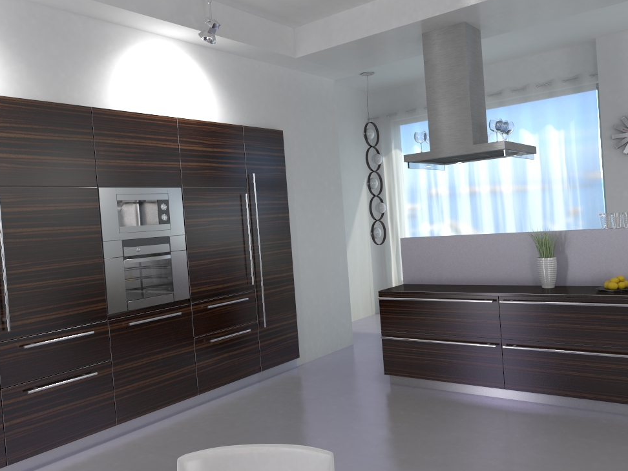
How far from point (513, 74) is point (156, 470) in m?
6.63

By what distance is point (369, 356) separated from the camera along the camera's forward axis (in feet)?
20.6

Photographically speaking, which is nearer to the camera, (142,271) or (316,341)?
(142,271)

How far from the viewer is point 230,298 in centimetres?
530

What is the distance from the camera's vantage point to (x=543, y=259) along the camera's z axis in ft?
15.0

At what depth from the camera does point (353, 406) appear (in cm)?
468

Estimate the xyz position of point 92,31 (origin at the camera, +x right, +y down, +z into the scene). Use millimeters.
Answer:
(-1692, -1561, 4360)

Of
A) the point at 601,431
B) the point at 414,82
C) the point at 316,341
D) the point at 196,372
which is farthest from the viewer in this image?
the point at 414,82

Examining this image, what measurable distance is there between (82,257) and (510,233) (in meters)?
3.44

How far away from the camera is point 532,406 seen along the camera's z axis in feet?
14.3

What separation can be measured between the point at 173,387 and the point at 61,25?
9.61ft

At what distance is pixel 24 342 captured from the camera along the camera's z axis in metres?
3.80

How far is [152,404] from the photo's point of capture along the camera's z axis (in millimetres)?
4581

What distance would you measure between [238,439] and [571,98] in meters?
5.91

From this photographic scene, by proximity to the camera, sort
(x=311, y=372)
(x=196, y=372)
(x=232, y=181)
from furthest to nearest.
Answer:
(x=311, y=372) > (x=232, y=181) > (x=196, y=372)

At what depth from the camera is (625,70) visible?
6.81 meters

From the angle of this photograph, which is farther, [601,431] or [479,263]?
[479,263]

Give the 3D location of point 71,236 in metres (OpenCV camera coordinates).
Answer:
(-1.74, 0.01, 4.09)

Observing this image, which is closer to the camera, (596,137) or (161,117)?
(161,117)

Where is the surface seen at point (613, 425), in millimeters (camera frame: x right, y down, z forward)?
(2025, 1284, 3895)

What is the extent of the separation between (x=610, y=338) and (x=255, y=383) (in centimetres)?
313

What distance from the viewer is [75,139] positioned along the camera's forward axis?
415 centimetres

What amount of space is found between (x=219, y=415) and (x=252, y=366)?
84cm
